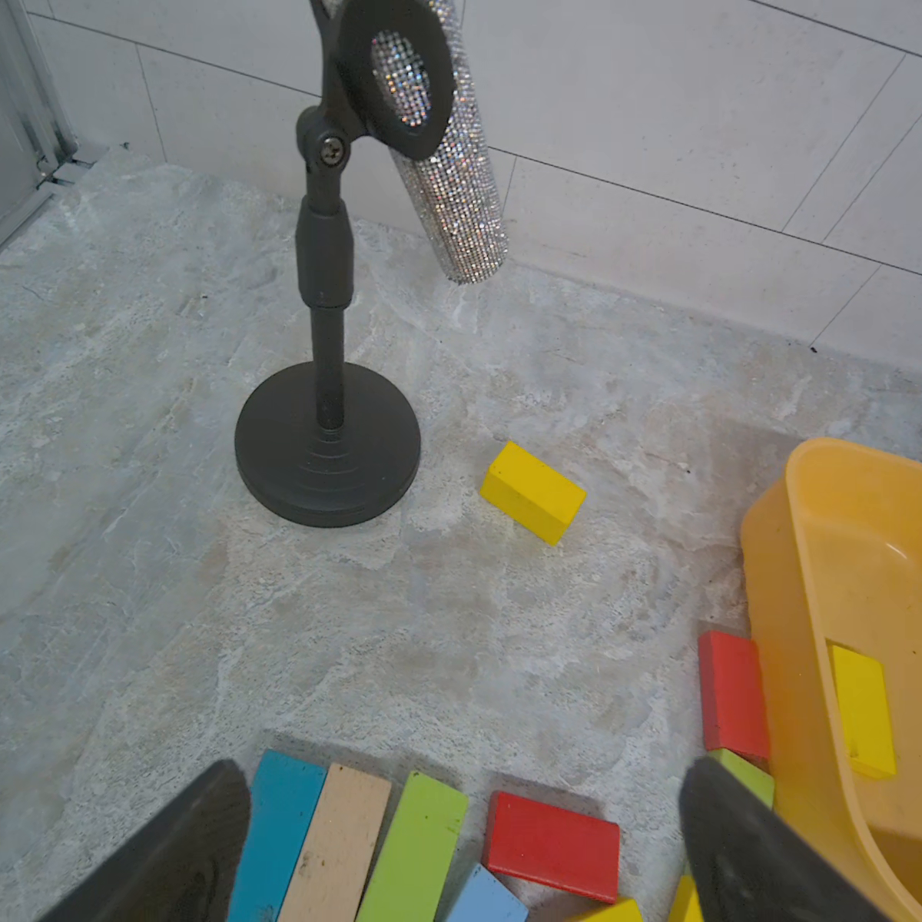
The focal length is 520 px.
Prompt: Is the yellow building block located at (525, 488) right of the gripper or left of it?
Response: Right

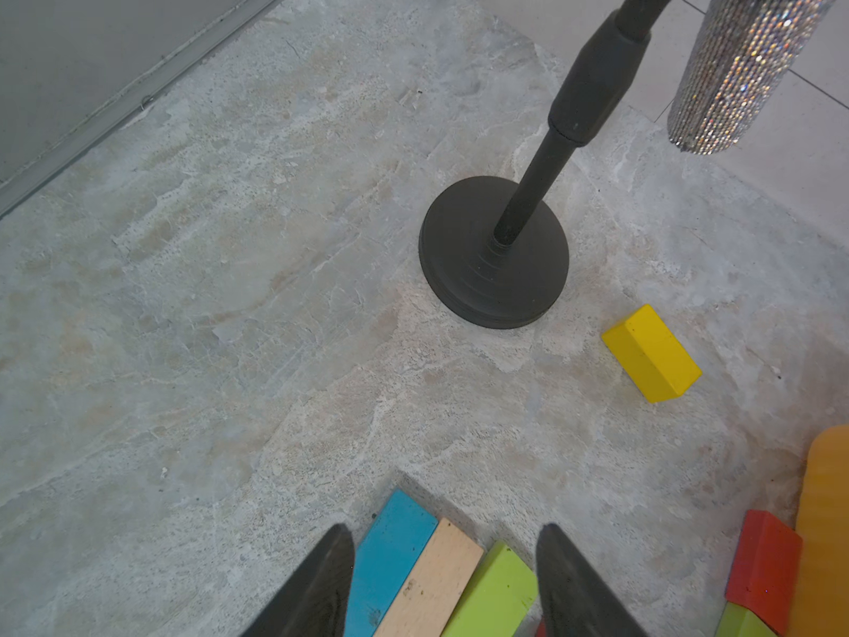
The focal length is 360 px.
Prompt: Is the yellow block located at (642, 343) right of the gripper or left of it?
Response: Right

